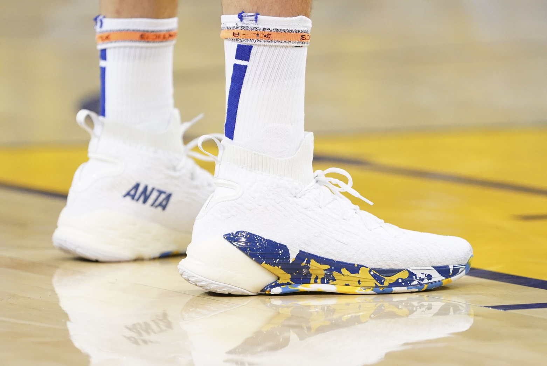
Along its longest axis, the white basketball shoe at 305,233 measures 292 millimetres.
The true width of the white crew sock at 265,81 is 83 millimetres.
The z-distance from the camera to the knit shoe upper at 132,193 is 1361 millimetres.
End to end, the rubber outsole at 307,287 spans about 304 millimetres.
